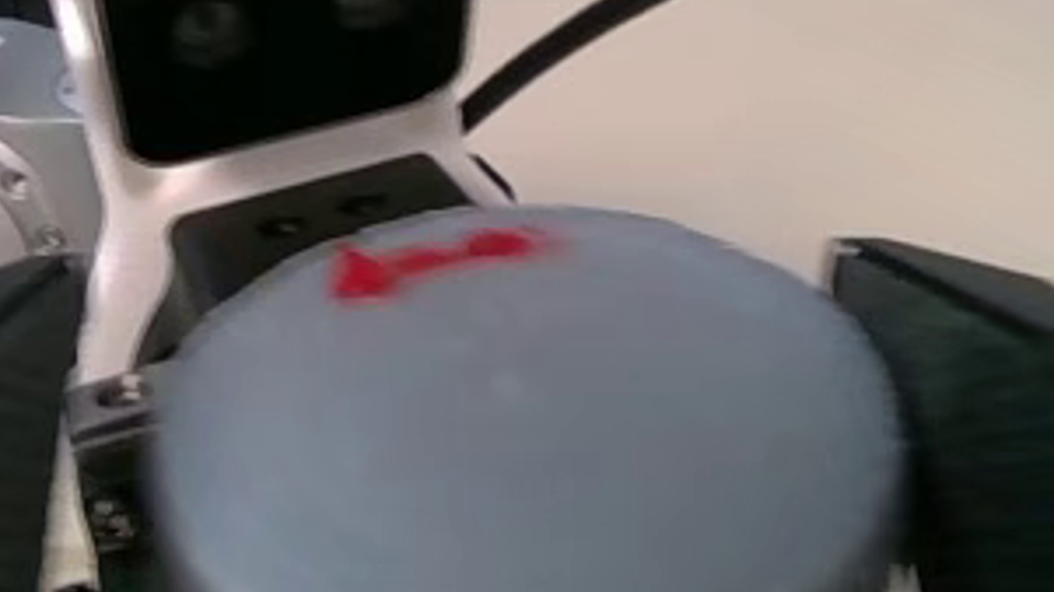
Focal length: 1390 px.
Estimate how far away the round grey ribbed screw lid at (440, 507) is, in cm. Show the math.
Real span ≈ 4.5 cm
Opposite edges: (155, 507), (898, 507)
Span in pixels = 898 − 155 = 743 px
Depth = focal length × real span ÷ span in pixels = 1390 × 4.5 ÷ 743 = 8.4 cm
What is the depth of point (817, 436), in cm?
8.2
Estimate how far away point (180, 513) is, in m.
0.087
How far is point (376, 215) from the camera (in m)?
0.164
